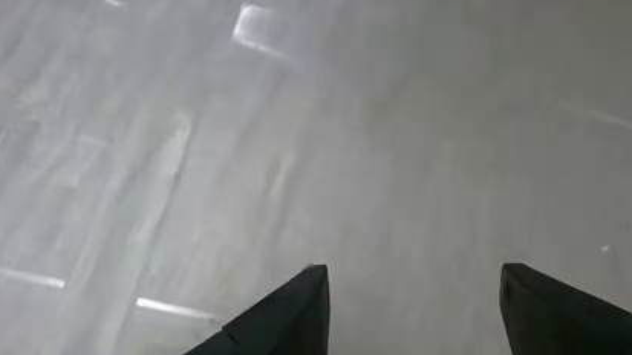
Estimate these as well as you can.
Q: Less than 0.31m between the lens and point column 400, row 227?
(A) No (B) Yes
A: B
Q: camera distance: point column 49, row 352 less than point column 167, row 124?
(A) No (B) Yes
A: B
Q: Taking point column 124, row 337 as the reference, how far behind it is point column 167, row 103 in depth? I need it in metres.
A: 0.029m
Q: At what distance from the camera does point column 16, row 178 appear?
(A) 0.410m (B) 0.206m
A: B
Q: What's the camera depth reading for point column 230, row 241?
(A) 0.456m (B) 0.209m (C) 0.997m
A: B
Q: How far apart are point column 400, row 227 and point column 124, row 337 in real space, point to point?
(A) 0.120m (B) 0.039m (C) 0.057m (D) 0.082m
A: A
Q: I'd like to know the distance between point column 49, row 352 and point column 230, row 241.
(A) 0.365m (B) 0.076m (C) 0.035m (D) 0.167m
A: B
